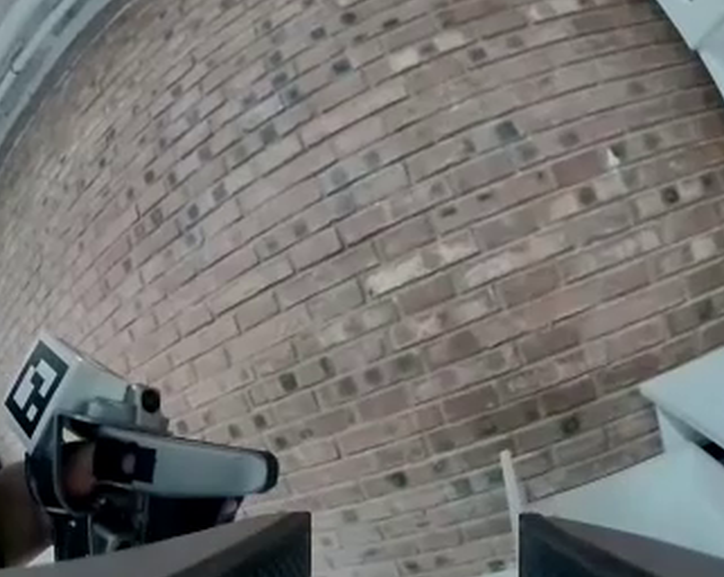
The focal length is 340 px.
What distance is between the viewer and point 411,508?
652 mm

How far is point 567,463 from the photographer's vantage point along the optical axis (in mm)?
558

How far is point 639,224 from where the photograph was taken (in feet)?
1.749

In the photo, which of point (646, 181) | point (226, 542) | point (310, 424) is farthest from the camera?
point (310, 424)

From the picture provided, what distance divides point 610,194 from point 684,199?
0.543ft

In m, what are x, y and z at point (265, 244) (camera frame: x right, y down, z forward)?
(-0.212, -0.099, 0.753)

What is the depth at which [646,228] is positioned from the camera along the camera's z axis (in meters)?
0.529

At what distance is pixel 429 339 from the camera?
2.125ft

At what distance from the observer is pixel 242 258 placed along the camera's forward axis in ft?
2.525

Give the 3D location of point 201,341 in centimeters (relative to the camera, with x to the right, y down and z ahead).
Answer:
(-39.6, 12.1, 80.6)

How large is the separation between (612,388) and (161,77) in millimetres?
1362

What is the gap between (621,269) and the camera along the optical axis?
1.781 ft

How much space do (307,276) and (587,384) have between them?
0.608 metres

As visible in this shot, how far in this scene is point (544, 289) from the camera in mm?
586

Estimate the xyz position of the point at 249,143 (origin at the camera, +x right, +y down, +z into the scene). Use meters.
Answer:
(-0.260, -0.337, 0.769)

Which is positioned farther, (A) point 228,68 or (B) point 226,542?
(A) point 228,68

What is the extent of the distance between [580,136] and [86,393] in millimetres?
796

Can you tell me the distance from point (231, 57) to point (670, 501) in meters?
1.312

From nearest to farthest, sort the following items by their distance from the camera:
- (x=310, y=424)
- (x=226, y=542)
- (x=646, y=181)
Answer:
(x=226, y=542), (x=646, y=181), (x=310, y=424)

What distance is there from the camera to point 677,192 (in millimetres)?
509

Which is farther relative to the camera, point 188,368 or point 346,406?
point 188,368

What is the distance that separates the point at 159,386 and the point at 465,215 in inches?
34.74
